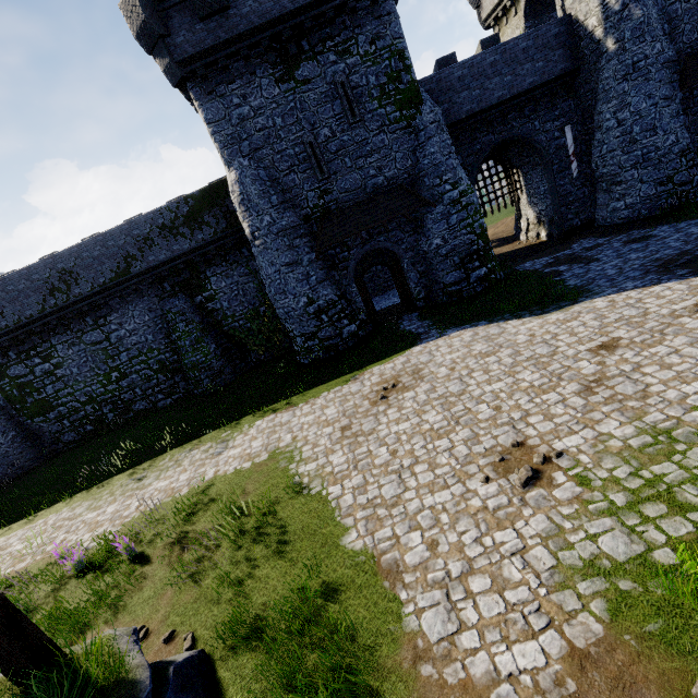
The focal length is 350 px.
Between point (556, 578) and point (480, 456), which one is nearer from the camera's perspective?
point (556, 578)

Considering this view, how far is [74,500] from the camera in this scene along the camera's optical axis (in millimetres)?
14117

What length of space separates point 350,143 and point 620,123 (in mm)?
14086

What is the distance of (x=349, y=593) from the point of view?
582 cm

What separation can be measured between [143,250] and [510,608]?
2181cm

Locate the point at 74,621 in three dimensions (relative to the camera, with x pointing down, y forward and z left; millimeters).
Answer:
(5957, 7641, 6005)

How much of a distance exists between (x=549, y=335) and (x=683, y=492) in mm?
6264

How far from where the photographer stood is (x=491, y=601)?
490 cm

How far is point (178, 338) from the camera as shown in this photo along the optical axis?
20219 millimetres

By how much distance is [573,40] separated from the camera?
746 inches

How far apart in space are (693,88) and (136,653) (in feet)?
97.2

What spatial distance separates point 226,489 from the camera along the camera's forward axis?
10.1 meters

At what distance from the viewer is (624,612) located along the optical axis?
4230 millimetres

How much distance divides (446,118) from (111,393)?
25676 mm

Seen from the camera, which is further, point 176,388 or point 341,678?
point 176,388

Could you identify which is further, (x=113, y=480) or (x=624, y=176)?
(x=624, y=176)

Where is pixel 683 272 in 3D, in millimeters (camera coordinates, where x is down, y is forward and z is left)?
(-2454, 11141, -10671)

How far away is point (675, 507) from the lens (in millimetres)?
5043

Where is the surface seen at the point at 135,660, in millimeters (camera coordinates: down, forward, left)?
(4018, 4504, 2752)

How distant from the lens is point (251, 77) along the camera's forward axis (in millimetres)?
15406

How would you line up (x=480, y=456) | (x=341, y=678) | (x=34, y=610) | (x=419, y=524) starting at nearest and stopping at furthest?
(x=341, y=678) → (x=419, y=524) → (x=480, y=456) → (x=34, y=610)

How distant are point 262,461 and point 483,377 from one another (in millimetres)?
7102

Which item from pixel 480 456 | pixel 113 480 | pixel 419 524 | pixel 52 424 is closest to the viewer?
pixel 419 524
